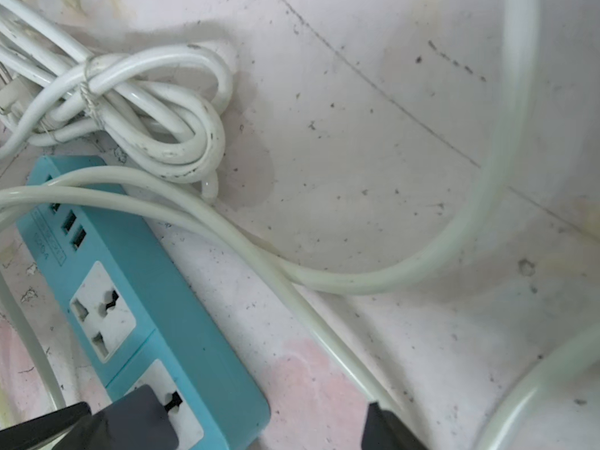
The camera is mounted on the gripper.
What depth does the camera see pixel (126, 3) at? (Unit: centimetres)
17.9 centimetres

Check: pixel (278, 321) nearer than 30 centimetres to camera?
yes

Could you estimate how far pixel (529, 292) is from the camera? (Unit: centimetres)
13.2 centimetres

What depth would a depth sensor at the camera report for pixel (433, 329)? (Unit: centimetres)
14.3 centimetres

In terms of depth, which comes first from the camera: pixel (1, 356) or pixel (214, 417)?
pixel (214, 417)

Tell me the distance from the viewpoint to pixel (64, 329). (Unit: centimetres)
22.1 centimetres

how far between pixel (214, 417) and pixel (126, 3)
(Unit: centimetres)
18.6 centimetres

